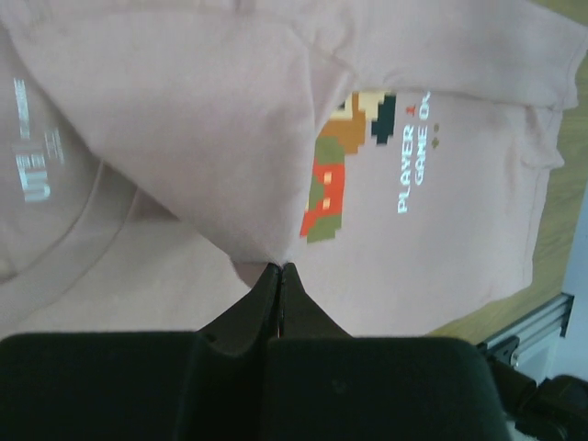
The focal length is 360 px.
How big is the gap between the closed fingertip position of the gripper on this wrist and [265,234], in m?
0.02

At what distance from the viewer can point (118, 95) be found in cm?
17.3

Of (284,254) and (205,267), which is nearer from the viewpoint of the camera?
(284,254)

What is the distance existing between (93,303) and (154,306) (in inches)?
1.38

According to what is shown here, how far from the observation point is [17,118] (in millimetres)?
164

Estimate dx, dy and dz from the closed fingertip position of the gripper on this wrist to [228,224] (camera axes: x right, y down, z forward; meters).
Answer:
(-0.026, -0.019, 0.022)

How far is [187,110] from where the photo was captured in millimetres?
189

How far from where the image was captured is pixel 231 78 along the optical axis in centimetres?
20.3

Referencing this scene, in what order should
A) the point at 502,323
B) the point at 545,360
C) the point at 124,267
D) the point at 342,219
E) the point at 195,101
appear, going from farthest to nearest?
the point at 545,360 > the point at 502,323 > the point at 342,219 > the point at 124,267 > the point at 195,101

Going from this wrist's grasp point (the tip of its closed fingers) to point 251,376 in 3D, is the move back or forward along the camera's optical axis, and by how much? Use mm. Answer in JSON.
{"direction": "back", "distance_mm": 99}

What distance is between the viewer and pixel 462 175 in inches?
15.23

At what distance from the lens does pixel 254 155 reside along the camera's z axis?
0.648 feet

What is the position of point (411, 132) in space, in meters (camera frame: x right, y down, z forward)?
(0.103, -0.083, 0.323)

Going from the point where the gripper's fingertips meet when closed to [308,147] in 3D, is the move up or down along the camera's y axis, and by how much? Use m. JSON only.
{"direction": "up", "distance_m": 0.064}

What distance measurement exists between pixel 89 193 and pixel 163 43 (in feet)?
0.28

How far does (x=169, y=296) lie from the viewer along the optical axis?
231 mm

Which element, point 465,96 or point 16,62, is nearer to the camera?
point 16,62

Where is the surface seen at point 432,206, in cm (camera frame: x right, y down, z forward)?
(14.0, -1.9, 36.9)

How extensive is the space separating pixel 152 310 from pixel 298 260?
11.2 centimetres

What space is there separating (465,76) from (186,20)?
27.4 centimetres

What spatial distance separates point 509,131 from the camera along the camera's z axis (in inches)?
16.48

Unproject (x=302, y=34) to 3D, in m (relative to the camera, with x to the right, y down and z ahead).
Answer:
(0.004, -0.127, 0.238)

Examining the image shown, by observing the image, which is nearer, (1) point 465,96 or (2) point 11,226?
(2) point 11,226

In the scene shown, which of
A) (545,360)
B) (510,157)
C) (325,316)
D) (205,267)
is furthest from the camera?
(545,360)

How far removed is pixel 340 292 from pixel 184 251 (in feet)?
0.49

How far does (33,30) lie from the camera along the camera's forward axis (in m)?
0.16

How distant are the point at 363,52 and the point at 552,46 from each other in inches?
12.39
